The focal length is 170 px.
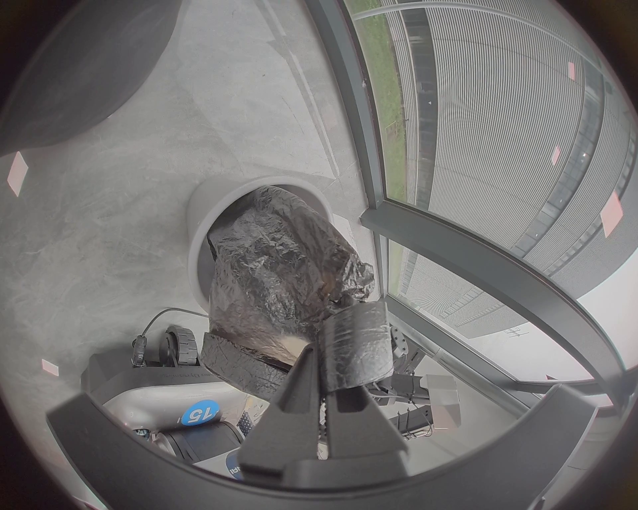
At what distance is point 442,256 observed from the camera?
565 mm

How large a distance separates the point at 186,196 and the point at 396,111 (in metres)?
0.60

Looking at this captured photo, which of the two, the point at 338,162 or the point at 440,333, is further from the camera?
the point at 440,333

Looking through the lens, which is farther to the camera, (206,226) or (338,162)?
(338,162)

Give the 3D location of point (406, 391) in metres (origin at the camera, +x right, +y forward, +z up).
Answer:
(0.164, 0.249, -0.254)

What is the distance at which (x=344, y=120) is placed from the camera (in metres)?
0.44

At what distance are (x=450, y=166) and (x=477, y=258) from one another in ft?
1.16

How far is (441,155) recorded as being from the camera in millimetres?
406

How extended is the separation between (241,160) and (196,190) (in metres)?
0.12

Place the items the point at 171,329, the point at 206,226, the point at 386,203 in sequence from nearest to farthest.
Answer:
the point at 206,226 → the point at 171,329 → the point at 386,203

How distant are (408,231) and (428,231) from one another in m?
0.08

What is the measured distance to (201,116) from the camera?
0.23m

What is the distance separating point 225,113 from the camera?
251mm

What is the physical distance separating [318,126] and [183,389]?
0.71 metres

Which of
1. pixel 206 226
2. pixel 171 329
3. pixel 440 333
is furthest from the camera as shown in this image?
pixel 440 333

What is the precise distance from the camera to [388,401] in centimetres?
24.5

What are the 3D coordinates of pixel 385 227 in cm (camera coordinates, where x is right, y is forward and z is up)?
(28.2, 69.5, 11.9)

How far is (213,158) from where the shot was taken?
0.943 feet

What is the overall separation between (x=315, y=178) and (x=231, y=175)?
25.1cm

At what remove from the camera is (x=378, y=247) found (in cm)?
102.4

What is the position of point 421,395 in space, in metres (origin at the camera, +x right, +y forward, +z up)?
(0.195, 0.241, -0.265)

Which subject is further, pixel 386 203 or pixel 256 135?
pixel 386 203

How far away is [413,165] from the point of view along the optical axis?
0.52 meters
